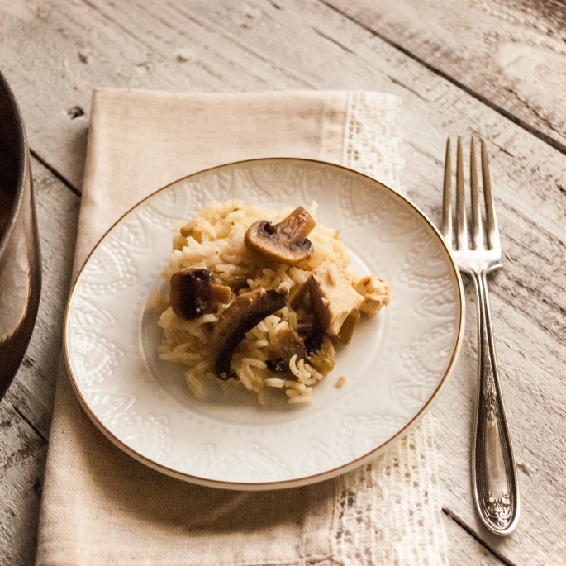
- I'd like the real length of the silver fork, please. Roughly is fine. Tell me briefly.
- close to 7 inches
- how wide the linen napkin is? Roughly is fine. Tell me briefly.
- 6 inches wide.
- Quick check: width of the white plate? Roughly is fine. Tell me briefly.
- That'd be about 7 inches.
